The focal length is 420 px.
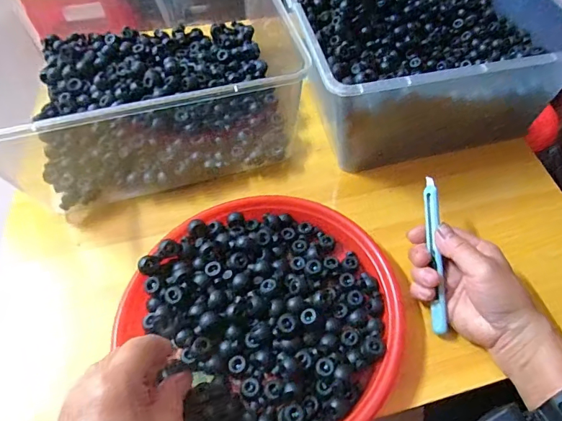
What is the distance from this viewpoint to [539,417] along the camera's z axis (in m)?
0.303

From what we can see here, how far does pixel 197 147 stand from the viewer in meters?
0.481

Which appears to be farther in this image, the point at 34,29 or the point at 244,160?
the point at 34,29

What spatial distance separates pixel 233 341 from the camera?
1.217 feet

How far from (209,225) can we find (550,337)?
1.043ft

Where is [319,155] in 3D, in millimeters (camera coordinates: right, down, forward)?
(48, -68, 507)

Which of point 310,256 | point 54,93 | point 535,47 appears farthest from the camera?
point 54,93

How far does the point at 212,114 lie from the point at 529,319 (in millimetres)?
379

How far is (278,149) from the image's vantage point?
480mm

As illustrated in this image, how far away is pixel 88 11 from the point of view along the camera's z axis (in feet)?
4.369

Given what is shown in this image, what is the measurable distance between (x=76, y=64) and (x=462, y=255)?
1.582 ft

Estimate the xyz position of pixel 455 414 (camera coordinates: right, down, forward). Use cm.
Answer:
(19.1, 22.2, 44.8)

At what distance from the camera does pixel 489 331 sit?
339mm

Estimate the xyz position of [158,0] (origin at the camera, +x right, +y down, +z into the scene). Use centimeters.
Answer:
(-29.6, -52.0, 107.6)

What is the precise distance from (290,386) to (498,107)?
36.1cm

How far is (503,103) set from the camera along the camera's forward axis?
436 mm

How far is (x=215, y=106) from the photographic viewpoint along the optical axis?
490 millimetres

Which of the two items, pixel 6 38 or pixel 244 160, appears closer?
pixel 244 160

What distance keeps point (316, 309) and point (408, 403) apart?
0.107m

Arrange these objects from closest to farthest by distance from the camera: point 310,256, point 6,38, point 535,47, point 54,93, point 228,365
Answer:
point 228,365, point 310,256, point 535,47, point 54,93, point 6,38

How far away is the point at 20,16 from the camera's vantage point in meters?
1.281

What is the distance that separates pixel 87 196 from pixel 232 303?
20.0 cm

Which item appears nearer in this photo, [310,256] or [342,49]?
[310,256]
